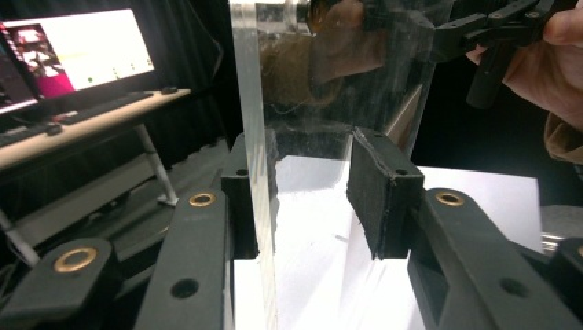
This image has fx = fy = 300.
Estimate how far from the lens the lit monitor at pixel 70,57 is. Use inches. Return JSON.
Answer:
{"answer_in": 58.6}
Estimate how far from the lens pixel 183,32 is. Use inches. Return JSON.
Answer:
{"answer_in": 94.3}
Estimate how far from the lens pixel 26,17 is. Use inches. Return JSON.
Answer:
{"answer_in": 53.6}
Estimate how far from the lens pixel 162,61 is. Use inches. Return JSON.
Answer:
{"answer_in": 90.4}
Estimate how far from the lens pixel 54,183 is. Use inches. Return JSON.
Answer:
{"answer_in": 63.8}
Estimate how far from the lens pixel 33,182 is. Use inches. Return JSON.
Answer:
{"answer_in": 61.7}
